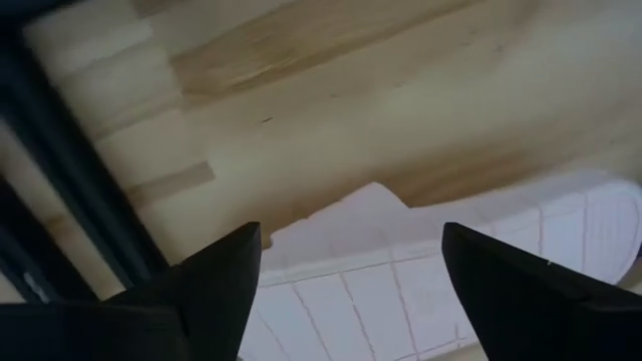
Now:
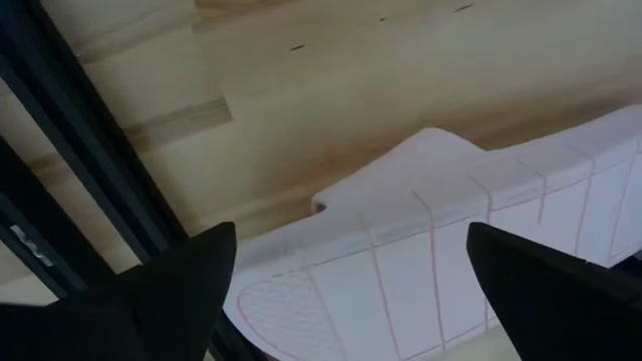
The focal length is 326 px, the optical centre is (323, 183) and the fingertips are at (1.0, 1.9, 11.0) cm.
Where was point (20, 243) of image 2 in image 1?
[29, 287]
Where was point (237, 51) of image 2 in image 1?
[217, 124]
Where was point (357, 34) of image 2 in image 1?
[315, 108]
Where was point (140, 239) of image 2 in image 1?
[133, 279]
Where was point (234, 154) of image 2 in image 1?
[216, 206]
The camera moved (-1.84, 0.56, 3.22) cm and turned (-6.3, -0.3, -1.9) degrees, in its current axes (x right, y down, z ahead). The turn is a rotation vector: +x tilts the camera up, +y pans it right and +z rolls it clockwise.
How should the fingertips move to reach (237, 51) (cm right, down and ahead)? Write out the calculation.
Match in image 1: (217, 124)
Lens distortion: small
Without the rotation = (217, 124) rotated by (6.3, 0.3, 1.9) degrees = (219, 83)
Disparity in y = 83 − 51 = 32 px
Pixels from centre = 83 − 183 = -100 px
Depth = (focal length × move down − pixels from centre × move ahead) / disparity = (326 × 0.56 − (-100) × 3.22) / 32 = (182.56 − (-322)) / 32 = 504.56 / 32 = 15.8 cm
Right of the camera = (x − centre x) × depth / focal length = (237 − 323) × 15.8 / 326 = -4.2 cm
Down from the camera = (y − centre y) × depth / focal length = (51 − 183) × 15.8 / 326 = -6.4 cm
Offset = (right, down, depth) − fingertips = (-4.2, -6.4, 15.8) − (1.0, 1.9, 11.0) = (-5.2, -8.3, 4.8) cm
If I closed now, would that point be between the fingertips? no
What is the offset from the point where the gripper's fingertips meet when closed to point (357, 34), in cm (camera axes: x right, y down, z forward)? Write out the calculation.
Match in image 1: (315, 108)
Lens distortion: small
Without the rotation = (315, 108) rotated by (6.3, 0.3, 1.9) degrees = (320, 69)
Disparity in x = 320 − 357 = -37 px
Pixels from centre = 320 − 323 = -3 px
Depth = (focal length × move right − pixels from centre × move ahead) / disparity = (326 × (-1.84) − (-3) × 3.22) / (-37) = (-599.84 − (-9.66)) / (-37) = -590.18 / (-37) = 16.0 cm
Right of the camera = (x − centre x) × depth / focal length = (357 − 323) × 16.0 / 326 = 1.7 cm
Down from the camera = (y − centre y) × depth / focal length = (34 − 183) × 16.0 / 326 = -7.3 cm
Offset = (right, down, depth) − fingertips = (1.7, -7.3, 16.0) − (1.0, 1.9, 11.0) = (0.7, -9.2, 5.0) cm
If I closed now, would that point be between the fingertips? no
